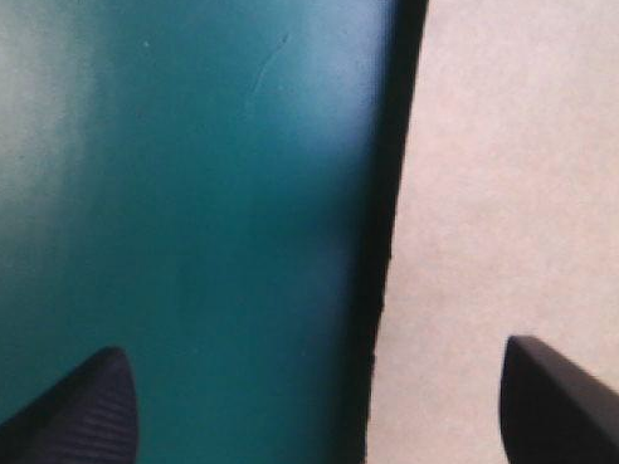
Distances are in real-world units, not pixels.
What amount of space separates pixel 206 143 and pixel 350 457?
10.9 cm

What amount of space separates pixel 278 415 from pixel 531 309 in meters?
0.084

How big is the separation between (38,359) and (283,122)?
0.318 feet

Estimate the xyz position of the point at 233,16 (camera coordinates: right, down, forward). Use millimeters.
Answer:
(-19, -55, 158)

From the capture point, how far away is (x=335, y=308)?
0.183 m

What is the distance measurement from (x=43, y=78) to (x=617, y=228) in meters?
0.165

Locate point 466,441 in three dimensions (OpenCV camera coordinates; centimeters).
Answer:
(5.0, 6.7, 20.0)

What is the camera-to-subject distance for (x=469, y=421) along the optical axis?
0.198m

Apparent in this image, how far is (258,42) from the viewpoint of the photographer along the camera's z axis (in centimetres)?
16.0

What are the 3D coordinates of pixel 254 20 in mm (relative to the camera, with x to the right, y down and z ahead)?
(-14, -54, 158)

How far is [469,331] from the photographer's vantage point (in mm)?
189

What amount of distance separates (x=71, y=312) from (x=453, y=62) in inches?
4.95

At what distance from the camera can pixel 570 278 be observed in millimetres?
189

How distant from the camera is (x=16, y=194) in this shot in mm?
166

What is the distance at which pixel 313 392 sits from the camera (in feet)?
0.627

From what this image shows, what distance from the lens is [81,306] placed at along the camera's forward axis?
176 mm

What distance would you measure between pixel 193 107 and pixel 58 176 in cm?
4.0

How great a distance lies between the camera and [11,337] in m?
0.177
